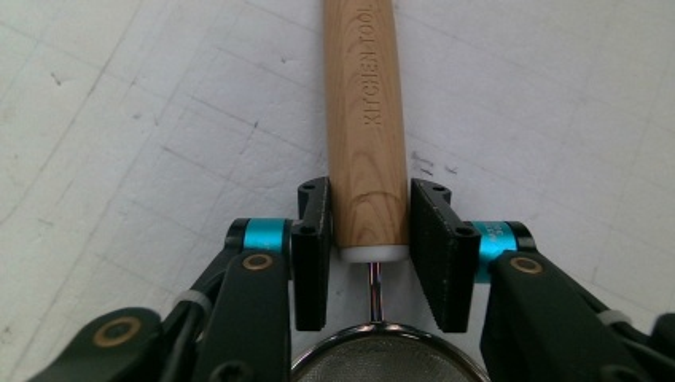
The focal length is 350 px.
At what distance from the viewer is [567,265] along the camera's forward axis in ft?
0.363

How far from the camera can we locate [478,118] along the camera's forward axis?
0.385 ft

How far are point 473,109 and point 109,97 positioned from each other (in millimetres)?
124

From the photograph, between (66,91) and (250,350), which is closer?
(250,350)

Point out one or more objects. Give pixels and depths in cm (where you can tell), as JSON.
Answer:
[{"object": "mesh bowl", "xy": [387, 358]}, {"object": "handle", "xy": [366, 120], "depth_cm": 8.9}]

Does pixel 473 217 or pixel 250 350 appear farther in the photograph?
pixel 473 217

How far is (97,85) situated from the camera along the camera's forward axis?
0.117m

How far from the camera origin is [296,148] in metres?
0.115

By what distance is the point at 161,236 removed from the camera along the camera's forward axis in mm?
110

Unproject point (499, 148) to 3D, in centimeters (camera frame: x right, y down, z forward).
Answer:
(5.4, -1.4, 11.6)

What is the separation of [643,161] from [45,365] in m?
0.203

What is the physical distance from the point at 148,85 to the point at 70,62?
29 mm

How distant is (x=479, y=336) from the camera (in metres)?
0.093

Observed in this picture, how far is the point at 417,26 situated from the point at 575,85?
59mm

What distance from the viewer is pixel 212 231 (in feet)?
0.363

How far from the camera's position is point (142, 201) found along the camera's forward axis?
112 mm

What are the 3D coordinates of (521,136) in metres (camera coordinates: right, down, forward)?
(0.062, -0.019, 0.117)
